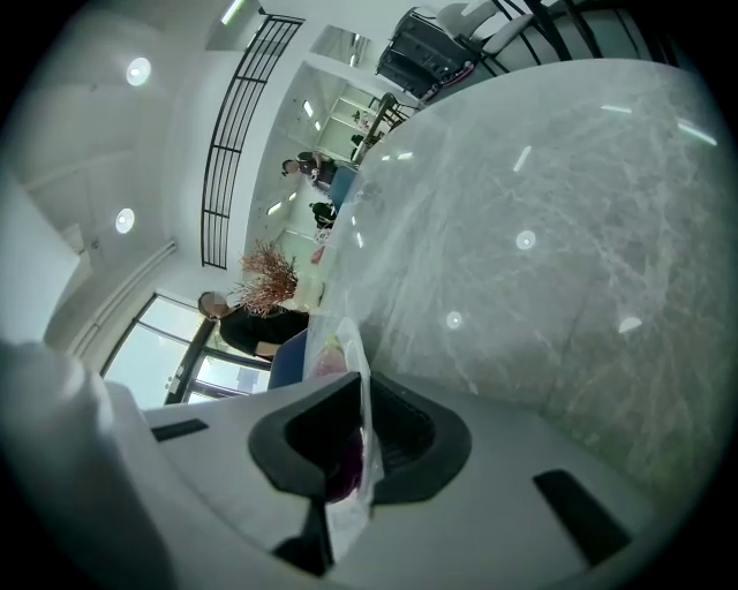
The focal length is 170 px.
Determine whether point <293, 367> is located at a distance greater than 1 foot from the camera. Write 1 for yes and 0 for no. 1
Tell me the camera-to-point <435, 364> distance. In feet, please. Point <435, 364> lies at roughly 0.3 feet from the camera.
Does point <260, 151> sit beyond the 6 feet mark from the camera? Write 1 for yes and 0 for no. 1
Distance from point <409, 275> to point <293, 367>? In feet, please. The Euclidean distance from point <293, 367> to point <409, 275> measures 1.8 feet.
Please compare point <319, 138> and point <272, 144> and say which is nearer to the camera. Measured from the camera, the closer of point <319, 138> and point <272, 144> is point <272, 144>.
